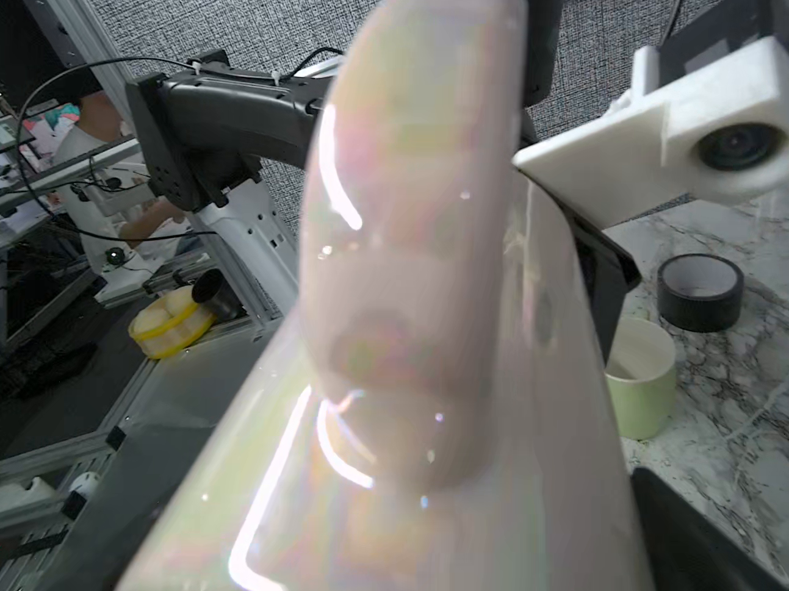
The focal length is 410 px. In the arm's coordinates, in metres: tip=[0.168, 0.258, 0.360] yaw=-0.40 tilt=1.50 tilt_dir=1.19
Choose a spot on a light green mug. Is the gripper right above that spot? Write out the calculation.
Light green mug: pixel (648, 403)
Spot straight below the gripper: below the image
Gap right in the image: about 0.162 m
Gap up in the image: about 0.221 m
Image right, in the arm's axes = (cos(yaw), sin(yaw)) = (cos(-0.40), sin(-0.40)) = (0.921, -0.389)
Image up, in the arm's axes = (-sin(yaw), cos(yaw)) = (0.389, 0.921)
Move = gap right * image right + gap up * image up = 0.162 * (0.921, -0.389) + 0.221 * (0.389, 0.921) = (0.235, 0.141) m
Goal = tip + move = (0.168, 0.258) + (0.235, 0.141) = (0.403, 0.399) m
Distance to move = sqrt(0.235^2 + 0.141^2) = 0.274 m
Lined up (within 0.02 m)? 0.274 >= 0.02, so no
